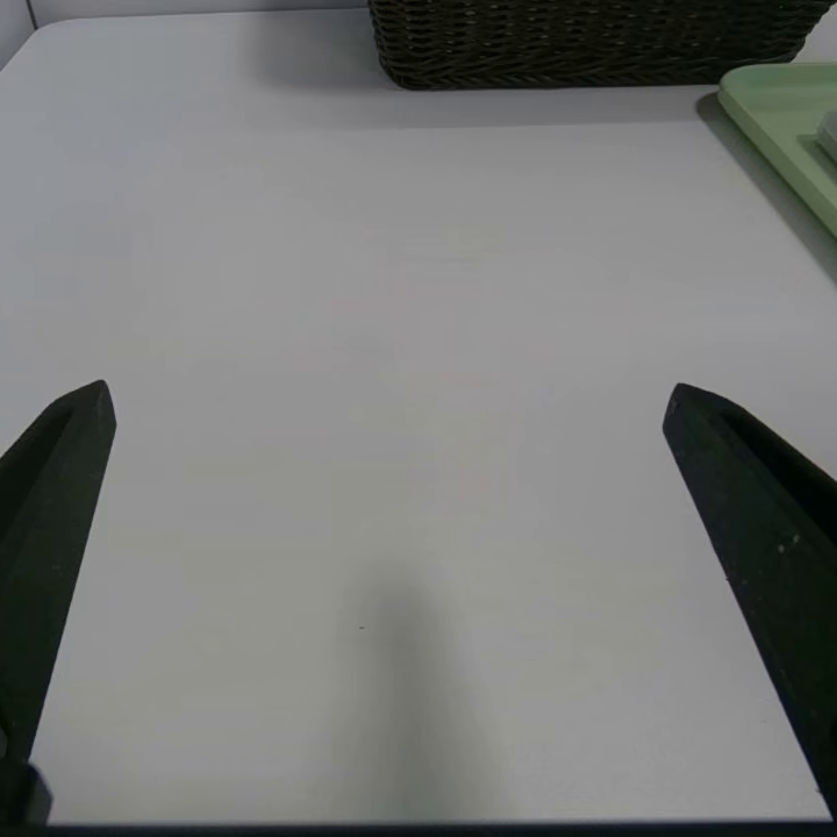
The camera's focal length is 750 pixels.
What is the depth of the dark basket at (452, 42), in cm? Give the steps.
Actual span ≈ 23.6 cm
Edge pixels: (377, 44), (802, 44)
Span in the image = 802 − 377 = 425 px
Depth = focal length × actual span / span in the image = 750 × 23.6 / 425 = 41.6 cm
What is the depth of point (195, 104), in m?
0.441
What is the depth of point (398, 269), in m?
0.312
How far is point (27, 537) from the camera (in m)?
0.086
